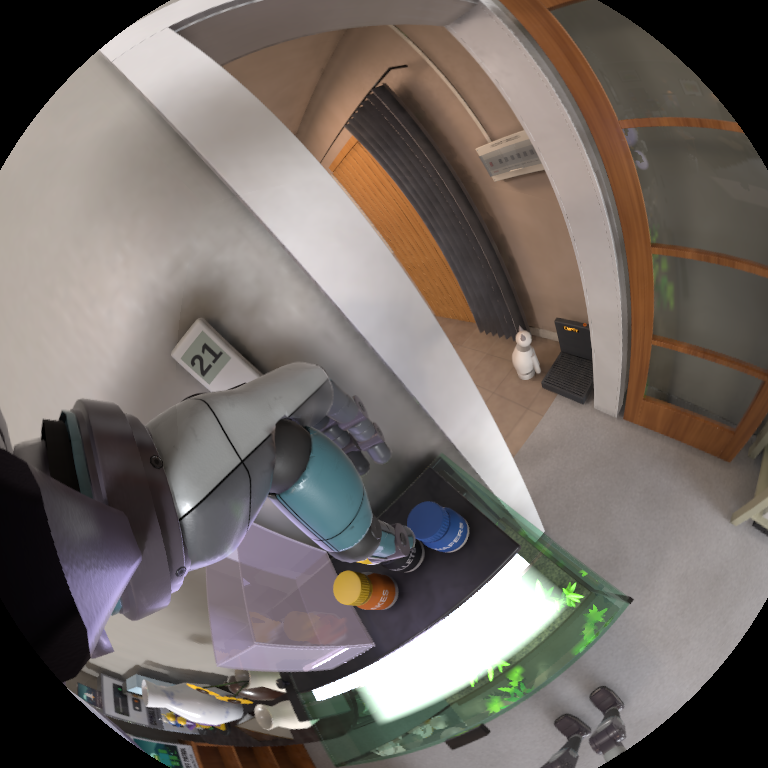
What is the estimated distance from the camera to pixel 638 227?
44.0 cm

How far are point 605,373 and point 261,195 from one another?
151.1 centimetres

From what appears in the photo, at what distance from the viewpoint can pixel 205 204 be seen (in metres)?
0.179

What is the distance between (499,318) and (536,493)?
134.0 centimetres

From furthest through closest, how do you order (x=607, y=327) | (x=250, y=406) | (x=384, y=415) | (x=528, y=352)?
1. (x=528, y=352)
2. (x=607, y=327)
3. (x=384, y=415)
4. (x=250, y=406)

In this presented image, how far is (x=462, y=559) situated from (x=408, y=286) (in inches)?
12.82

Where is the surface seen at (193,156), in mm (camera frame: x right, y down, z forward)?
(-197, -236, 149)

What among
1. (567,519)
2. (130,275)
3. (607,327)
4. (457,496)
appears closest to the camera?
(130,275)

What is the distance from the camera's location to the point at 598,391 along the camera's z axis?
3.795 feet

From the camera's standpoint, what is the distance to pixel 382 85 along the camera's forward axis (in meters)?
0.805

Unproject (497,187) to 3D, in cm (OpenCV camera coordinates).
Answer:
(66.1, -114.4, 114.5)

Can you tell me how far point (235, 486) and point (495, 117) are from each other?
1.614 metres

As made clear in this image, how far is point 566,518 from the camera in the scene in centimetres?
102.3

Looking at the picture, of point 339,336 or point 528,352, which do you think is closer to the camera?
point 339,336

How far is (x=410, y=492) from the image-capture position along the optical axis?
359 mm

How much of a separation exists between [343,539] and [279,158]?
1.040ft

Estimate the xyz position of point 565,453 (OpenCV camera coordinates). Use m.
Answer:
(1.056, 0.404, 1.254)

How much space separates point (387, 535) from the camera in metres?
0.132

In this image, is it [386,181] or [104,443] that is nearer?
[104,443]

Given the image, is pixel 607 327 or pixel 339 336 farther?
pixel 607 327

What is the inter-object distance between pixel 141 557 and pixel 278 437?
62 millimetres

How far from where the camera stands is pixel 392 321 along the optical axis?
0.986ft

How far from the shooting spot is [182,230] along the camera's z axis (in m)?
0.178
